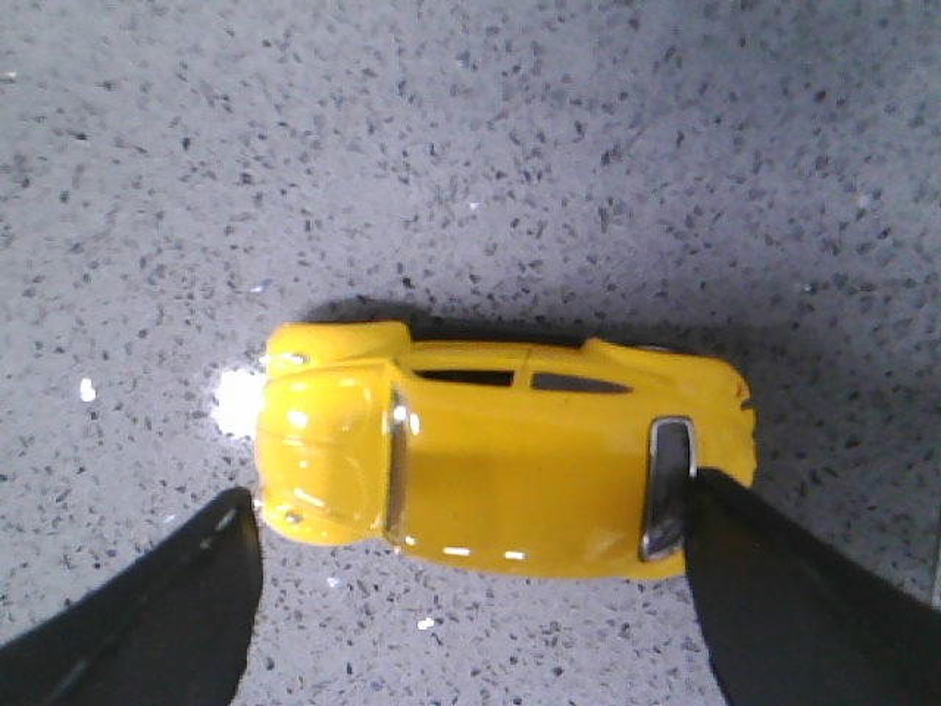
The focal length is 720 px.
gripper line to the yellow beetle, vertical (wrist cam) = up: 0.005m
end effector to the yellow beetle axial = 0.014m
lateral gap from the fingertips to the yellow beetle = right: 0.008m
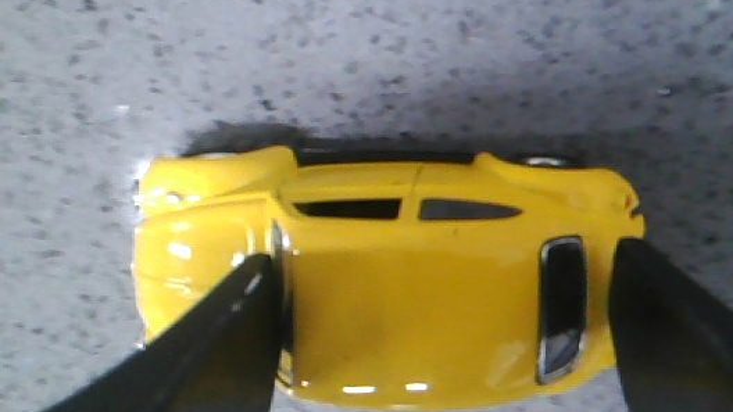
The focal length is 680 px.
gripper line to the yellow beetle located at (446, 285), vertical (wrist cam) = up: 0.004m
lateral gap from the fingertips to the yellow beetle = left: 0.002m
